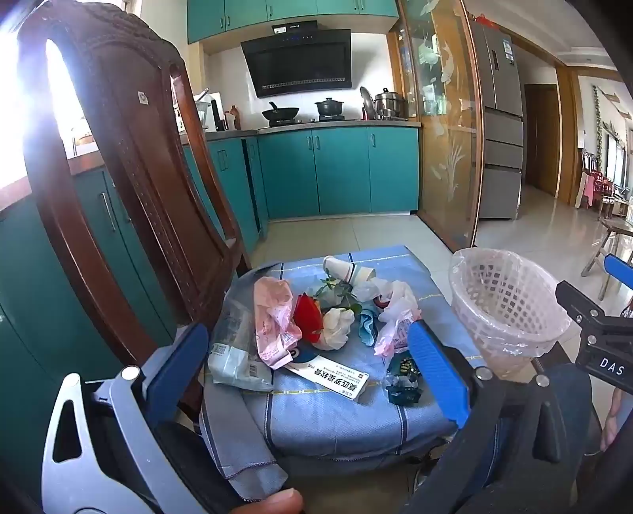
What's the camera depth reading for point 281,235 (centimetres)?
176.4 centimeters
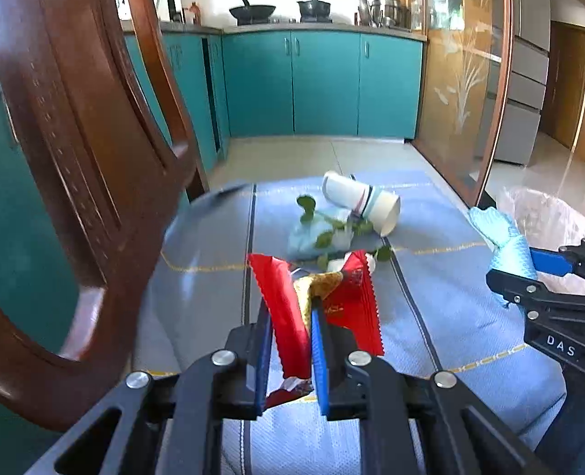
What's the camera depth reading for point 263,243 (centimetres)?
34.0 centimeters
